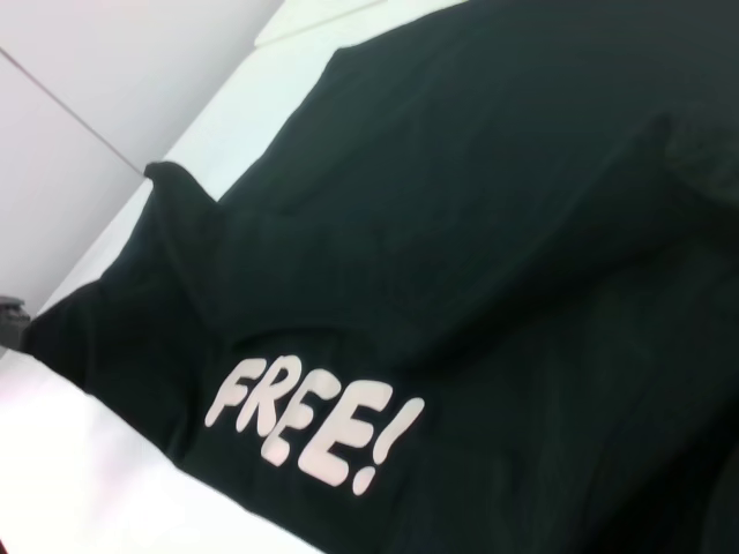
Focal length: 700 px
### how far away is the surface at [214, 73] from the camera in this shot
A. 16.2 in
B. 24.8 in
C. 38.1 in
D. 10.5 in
C.

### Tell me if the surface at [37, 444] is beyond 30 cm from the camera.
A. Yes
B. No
A.

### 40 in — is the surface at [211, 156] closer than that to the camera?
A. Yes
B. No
A.

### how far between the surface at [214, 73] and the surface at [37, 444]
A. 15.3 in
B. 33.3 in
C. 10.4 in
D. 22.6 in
D.

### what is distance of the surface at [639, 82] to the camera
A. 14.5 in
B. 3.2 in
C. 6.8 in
A.

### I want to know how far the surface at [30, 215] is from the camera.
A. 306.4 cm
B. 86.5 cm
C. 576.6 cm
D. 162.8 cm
B.

